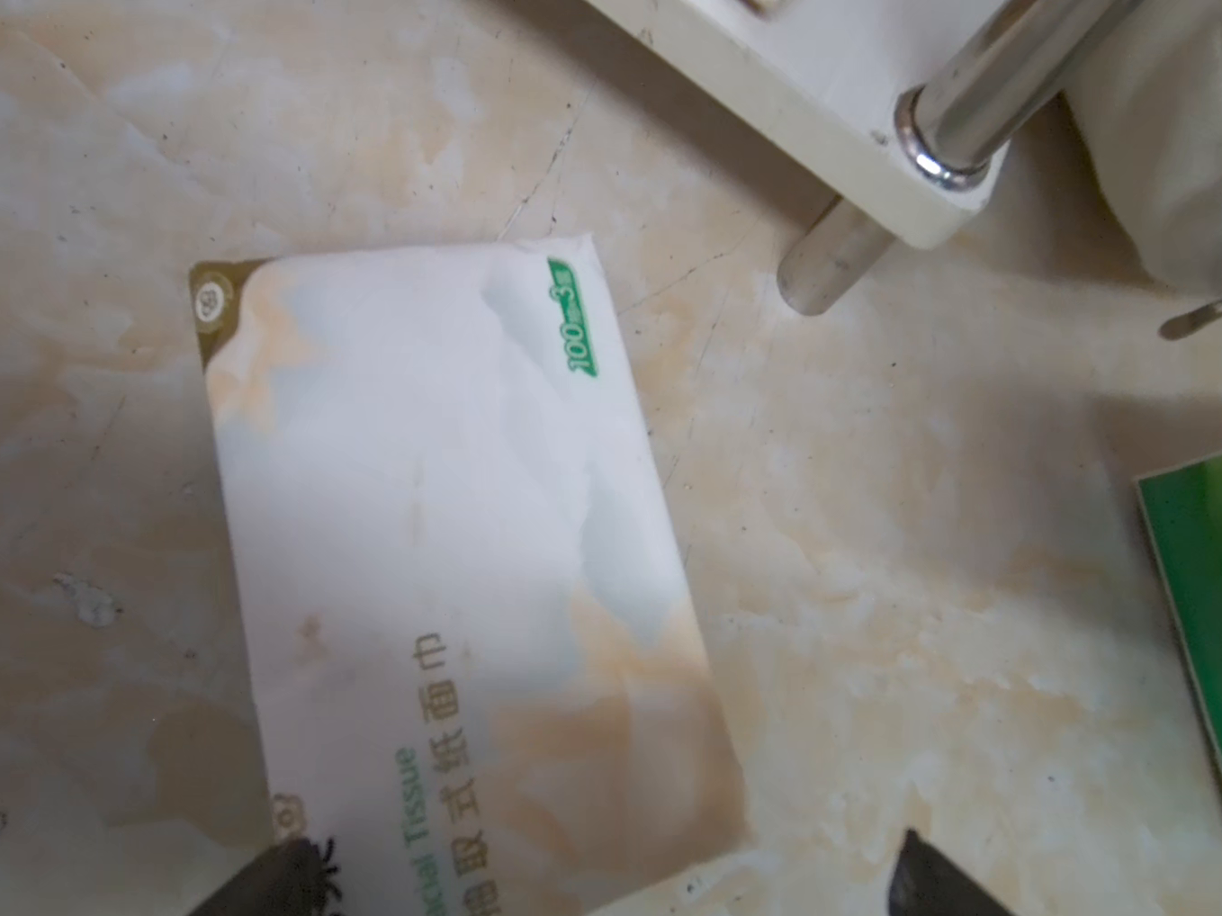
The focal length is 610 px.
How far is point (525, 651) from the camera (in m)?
0.116
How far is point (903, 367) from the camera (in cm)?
23.3
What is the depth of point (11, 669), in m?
0.139
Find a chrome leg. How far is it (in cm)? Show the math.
Location: (834, 253)
Opposite edges: (803, 235), (854, 282)
Size in the image = √((854 - 803)² + (282 - 235)²) = 69 px
True size ≈ 2.3 cm
Depth = focal length · true size / size in the image = 610 · 2.3 / 69 = 20.3 cm
